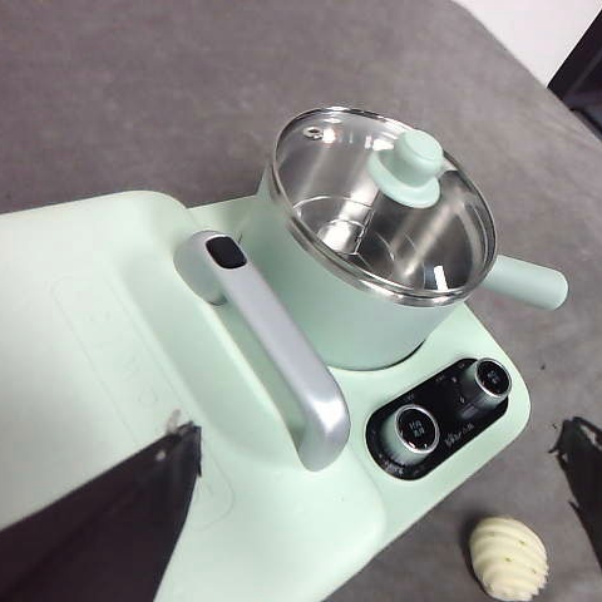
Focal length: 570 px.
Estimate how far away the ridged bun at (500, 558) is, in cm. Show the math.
Physical size ≈ 5.5 cm
Opposite edges: (469, 558), (547, 558)
Apparent size = 547 − 469 = 78 px
Distance = focal length × physical size ÷ apparent size = 570 × 5.5 ÷ 78 = 40.2 cm
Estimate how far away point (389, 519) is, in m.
0.331
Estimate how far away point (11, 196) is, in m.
0.406
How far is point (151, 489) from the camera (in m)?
0.100
